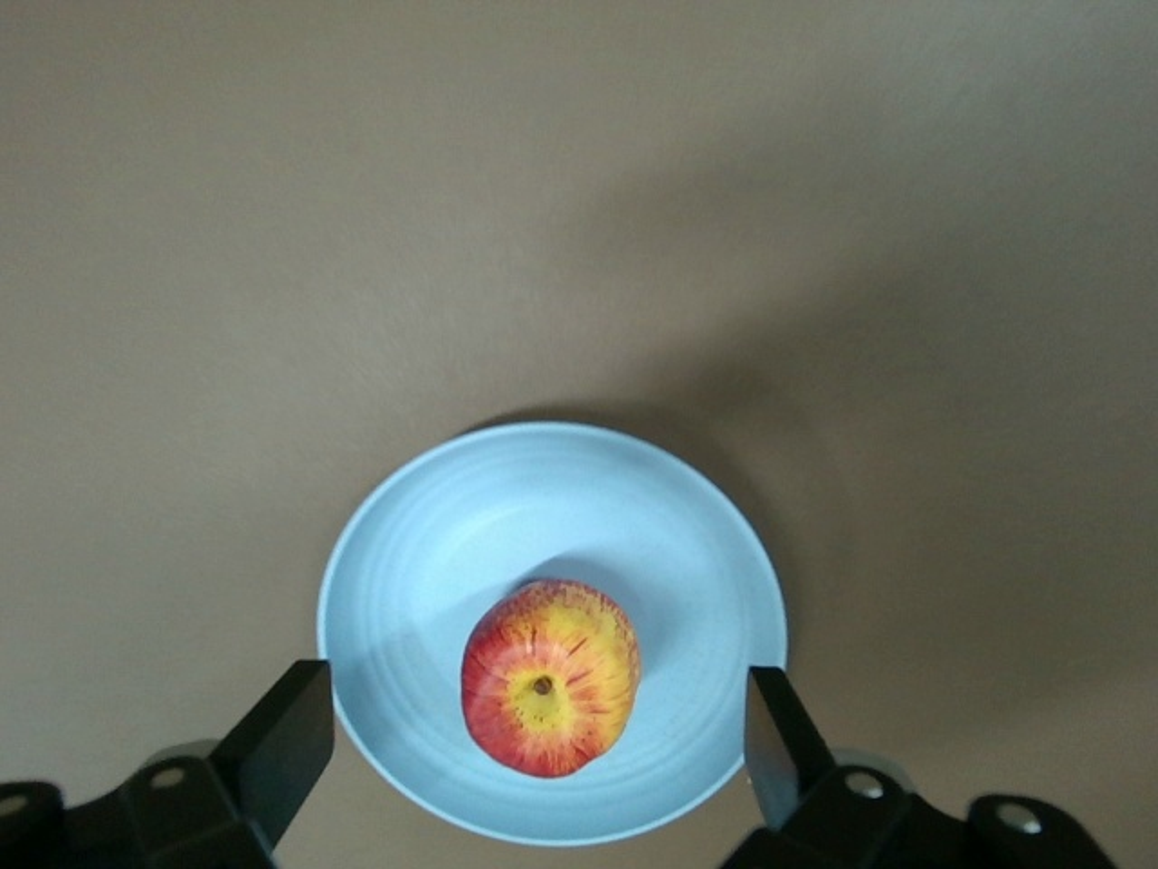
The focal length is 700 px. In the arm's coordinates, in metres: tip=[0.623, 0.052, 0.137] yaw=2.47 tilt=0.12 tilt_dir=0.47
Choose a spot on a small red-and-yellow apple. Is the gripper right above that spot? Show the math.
Small red-and-yellow apple: at (552, 652)
Spot straight below the gripper: (577, 523)
Offset right in the picture ≈ -0.007 m
Offset up in the picture ≈ -0.032 m
Picture right, in the arm's axes = (cos(yaw), sin(yaw)) = (cos(2.47), sin(2.47)) = (-0.783, 0.622)
Picture up, in the arm's axes = (-sin(yaw), cos(yaw)) = (-0.622, -0.783)
Move = offset right × picture right + offset up × picture up = -0.007 × (-0.783, 0.622) + (-0.032) × (-0.622, -0.783) = (0.025, 0.021) m
New position = tip + move = (0.623, 0.052) + (0.025, 0.021) = (0.648, 0.073) m
Distance to move = √(0.025² + 0.021²) = 0.033 m
Lined up (within 0.02 m)? 0.033 ≥ 0.02, so no
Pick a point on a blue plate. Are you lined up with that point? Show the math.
Blue plate: at (509, 506)
Spot straight below the gripper: (577, 523)
Offset right in the picture ≈ -0.029 m
Offset up in the picture ≈ 0.009 m
Picture right, in the arm's axes = (cos(yaw), sin(yaw)) = (cos(2.47), sin(2.47)) = (-0.783, 0.622)
Picture up, in the arm's axes = (-sin(yaw), cos(yaw)) = (-0.622, -0.783)
Move = offset right × picture right + offset up × picture up = -0.029 × (-0.783, 0.622) + 0.009 × (-0.622, -0.783) = (0.017, -0.025) m
New position = tip + move = (0.623, 0.052) + (0.017, -0.025) = (0.640, 0.027) m
Distance to move = √(0.017² + (-0.025)²) = 0.030 m
Lined up (within 0.02 m)? 0.030 ≥ 0.02, so no
